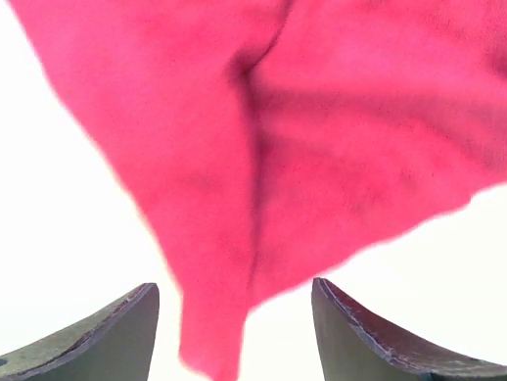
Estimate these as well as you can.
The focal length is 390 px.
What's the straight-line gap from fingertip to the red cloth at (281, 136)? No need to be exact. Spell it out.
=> Three inches
